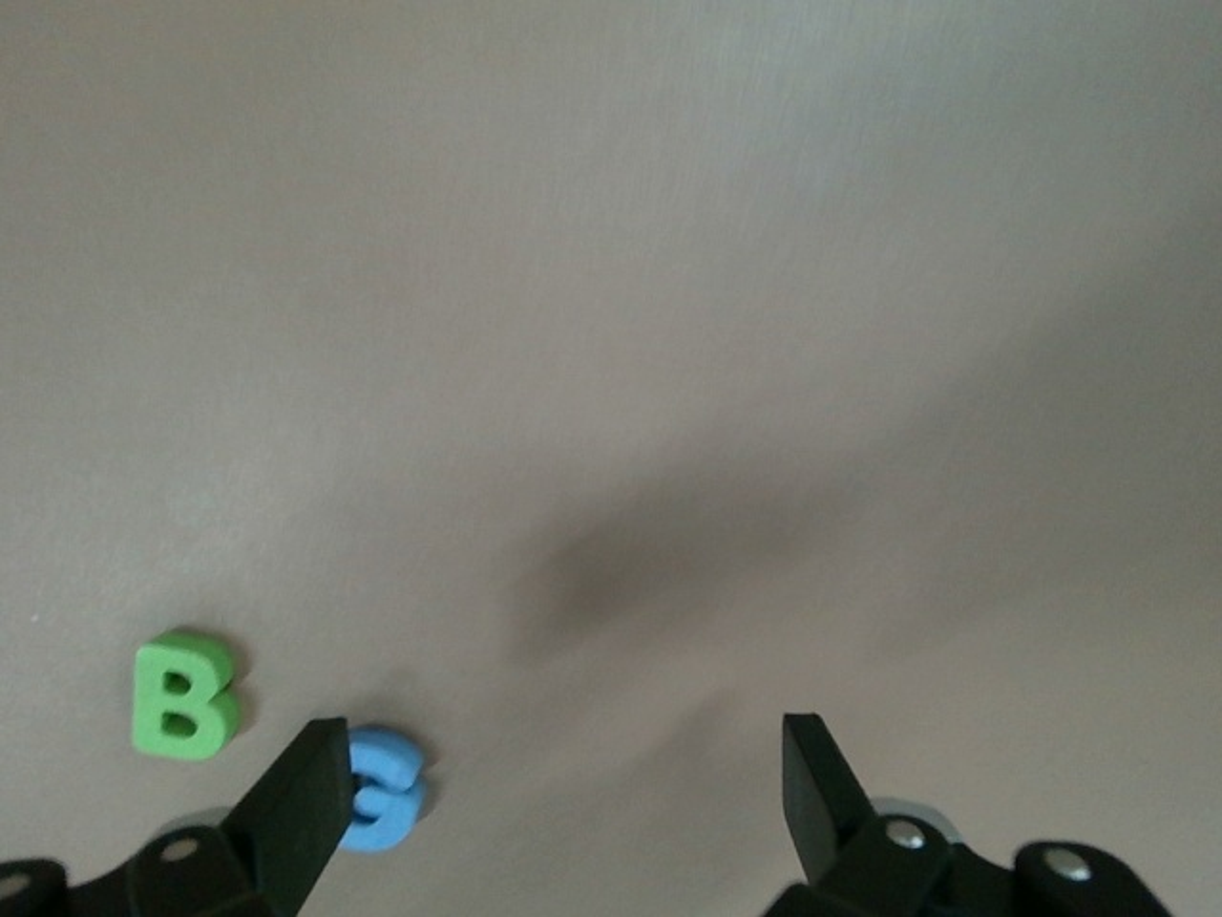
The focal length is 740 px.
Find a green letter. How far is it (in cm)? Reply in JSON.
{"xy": [184, 715], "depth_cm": 19.8}
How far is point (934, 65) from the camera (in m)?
0.16
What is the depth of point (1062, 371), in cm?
17.5
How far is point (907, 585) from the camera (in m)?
0.19
